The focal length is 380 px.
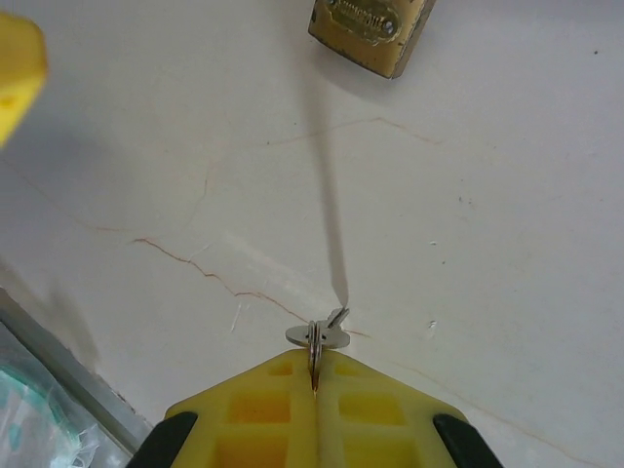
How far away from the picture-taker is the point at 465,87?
0.10m

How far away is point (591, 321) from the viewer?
0.321ft

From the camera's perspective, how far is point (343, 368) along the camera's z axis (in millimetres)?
83

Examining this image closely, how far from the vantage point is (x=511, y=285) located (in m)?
0.10

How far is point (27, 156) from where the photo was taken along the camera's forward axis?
16.8cm

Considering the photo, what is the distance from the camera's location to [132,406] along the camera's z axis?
0.510 ft

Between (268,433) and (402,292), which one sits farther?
(402,292)

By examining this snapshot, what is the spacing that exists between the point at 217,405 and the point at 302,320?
2.41 inches

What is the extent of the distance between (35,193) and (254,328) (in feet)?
0.39

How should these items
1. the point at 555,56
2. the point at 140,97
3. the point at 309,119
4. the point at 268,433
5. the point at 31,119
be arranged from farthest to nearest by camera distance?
the point at 31,119 → the point at 140,97 → the point at 309,119 → the point at 555,56 → the point at 268,433

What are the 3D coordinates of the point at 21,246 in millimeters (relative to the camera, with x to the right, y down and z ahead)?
(-131, 6, 173)

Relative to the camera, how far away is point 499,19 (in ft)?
0.33

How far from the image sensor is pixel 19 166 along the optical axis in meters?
0.17

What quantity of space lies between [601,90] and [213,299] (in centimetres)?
13.0

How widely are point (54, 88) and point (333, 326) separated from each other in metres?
0.15

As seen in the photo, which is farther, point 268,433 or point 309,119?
point 309,119

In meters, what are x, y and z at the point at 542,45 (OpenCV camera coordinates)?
(0.060, -0.049, 0.098)

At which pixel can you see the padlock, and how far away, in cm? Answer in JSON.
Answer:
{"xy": [370, 29], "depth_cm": 9.8}

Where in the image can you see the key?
(325, 334)
